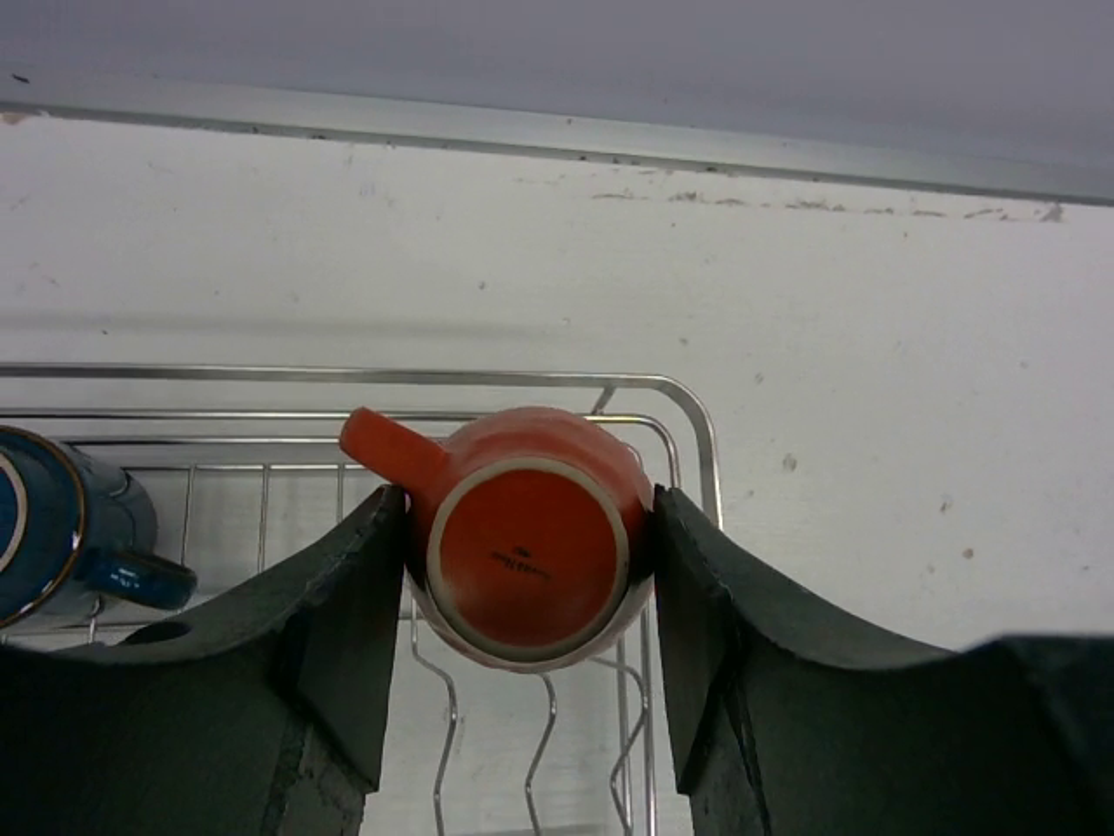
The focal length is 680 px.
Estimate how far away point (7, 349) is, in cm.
29.5
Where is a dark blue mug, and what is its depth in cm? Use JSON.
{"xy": [79, 526], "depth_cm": 20.8}
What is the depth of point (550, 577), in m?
0.135
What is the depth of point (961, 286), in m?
0.382
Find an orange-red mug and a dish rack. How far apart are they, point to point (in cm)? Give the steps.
Orange-red mug: at (528, 565), depth ≈ 13.5 cm
Dish rack: at (246, 478), depth ≈ 30.1 cm
Offset across the image ≈ 13.6 cm
Depth offset = 30.1 - 13.5 = 16.6 cm
Straight-line distance = sqrt(offset across the image^2 + depth offset^2) = sqrt(13.6^2 + 16.6^2) = 21.5 cm
